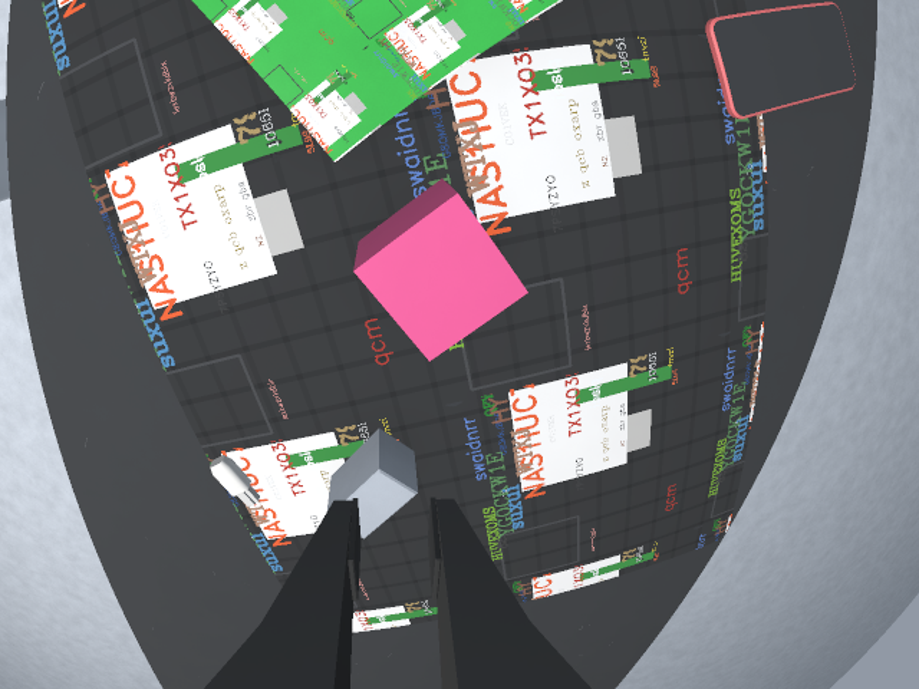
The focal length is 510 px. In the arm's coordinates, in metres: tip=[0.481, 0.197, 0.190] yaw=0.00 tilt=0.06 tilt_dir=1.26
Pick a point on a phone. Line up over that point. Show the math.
Phone: at (780, 56)
Going straight down, the gripper lands at: (386, 282)
Offset right in the image ≈ 0.264 m
Offset up in the image ≈ 0.151 m
Image right, in the arm's axes = (cos(yaw), sin(yaw)) = (cos(0.00), sin(0.00)) = (1.000, 0.000)
Image up, in the arm's axes = (-sin(yaw), cos(yaw)) = (0.000, 1.000)
Move = offset right · image right + offset up · image up = 0.264 · (1.000, 0.000) + 0.151 · (0.000, 1.000) = (0.264, 0.151) m
New position = tip + move = (0.481, 0.197) + (0.264, 0.151) = (0.745, 0.348) m
Distance to move = √(0.264² + 0.151²) = 0.304 m
Lined up already (within 0.02 m)? 0.304 ≥ 0.02, so no
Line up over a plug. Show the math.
Plug: at (234, 480)
Going straight down, the gripper lands at: (386, 282)
Offset right in the image ≈ -0.113 m
Offset up in the image ≈ -0.164 m
Image right, in the arm's axes = (cos(yaw), sin(yaw)) = (cos(0.00), sin(0.00)) = (1.000, 0.000)
Image up, in the arm's axes = (-sin(yaw), cos(yaw)) = (0.000, 1.000)
Move = offset right · image right + offset up · image up = -0.113 · (1.000, 0.000) + (-0.164) · (0.000, 1.000) = (-0.113, -0.164) m
New position = tip + move = (0.481, 0.197) + (-0.113, -0.164) = (0.368, 0.033) m
Distance to move = √((-0.113)² + (-0.164)²) = 0.199 m
Lined up already (within 0.02 m)? 0.199 ≥ 0.02, so no
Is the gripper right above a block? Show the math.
Block: at (376, 480)
Going straight down, the gripper lands at: (386, 282)
Offset right in the image ≈ -0.008 m
Offset up in the image ≈ -0.133 m
Image right, in the arm's axes = (cos(yaw), sin(yaw)) = (cos(0.00), sin(0.00)) = (1.000, 0.000)
Image up, in the arm's axes = (-sin(yaw), cos(yaw)) = (0.000, 1.000)
Move = offset right · image right + offset up · image up = -0.008 · (1.000, 0.000) + (-0.133) · (0.000, 1.000) = (-0.008, -0.133) m
New position = tip + move = (0.481, 0.197) + (-0.008, -0.133) = (0.473, 0.064) m
Distance to move = √((-0.008)² + (-0.133)²) = 0.133 m
Lined up (within 0.02 m)? 0.133 ≥ 0.02, so no
